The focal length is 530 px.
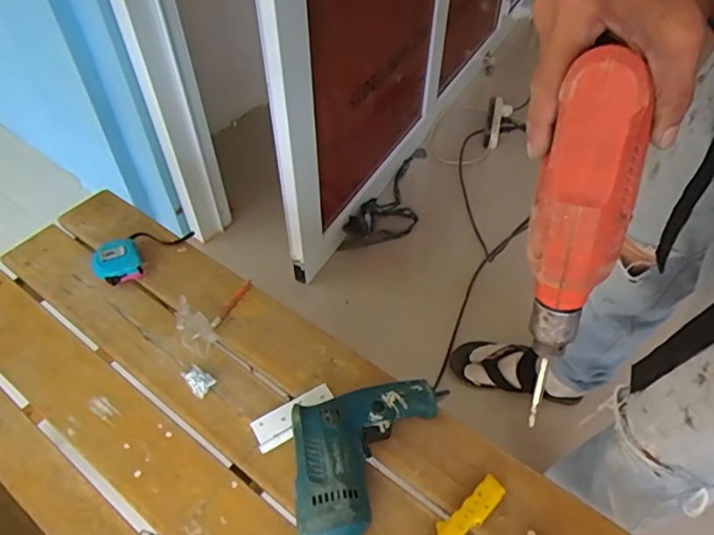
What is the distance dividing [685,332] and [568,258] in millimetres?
251

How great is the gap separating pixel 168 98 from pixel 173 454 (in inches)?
31.72

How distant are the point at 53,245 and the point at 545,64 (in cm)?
78.7

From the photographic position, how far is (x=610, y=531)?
54.6cm

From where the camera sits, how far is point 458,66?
182.8cm

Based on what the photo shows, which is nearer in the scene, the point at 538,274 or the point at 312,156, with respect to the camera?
the point at 538,274

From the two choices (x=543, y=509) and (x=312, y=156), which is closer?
(x=543, y=509)

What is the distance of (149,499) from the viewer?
578mm

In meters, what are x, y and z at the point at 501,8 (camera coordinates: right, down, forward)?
(0.561, -1.006, 2.054)

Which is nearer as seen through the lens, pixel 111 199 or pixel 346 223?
pixel 111 199

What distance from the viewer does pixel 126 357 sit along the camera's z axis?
69.6 centimetres

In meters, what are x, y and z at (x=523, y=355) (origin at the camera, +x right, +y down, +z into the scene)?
(0.335, 0.177, 1.066)

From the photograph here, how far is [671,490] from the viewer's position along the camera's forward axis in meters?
0.58

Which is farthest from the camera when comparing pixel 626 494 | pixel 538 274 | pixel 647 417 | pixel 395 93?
pixel 395 93

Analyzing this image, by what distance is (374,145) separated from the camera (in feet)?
4.73

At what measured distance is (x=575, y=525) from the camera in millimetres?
550

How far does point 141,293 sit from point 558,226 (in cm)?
61.9

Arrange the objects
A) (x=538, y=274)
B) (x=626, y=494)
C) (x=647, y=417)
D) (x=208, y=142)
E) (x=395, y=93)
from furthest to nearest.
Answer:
(x=395, y=93), (x=208, y=142), (x=626, y=494), (x=647, y=417), (x=538, y=274)

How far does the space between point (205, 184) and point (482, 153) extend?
81.8 cm

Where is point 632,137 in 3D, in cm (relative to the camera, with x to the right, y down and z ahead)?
(15.9, -7.5, 30.7)

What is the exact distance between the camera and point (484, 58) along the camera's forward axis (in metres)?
1.97

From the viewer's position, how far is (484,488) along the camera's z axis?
0.56 meters

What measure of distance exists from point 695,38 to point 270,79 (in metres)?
0.70
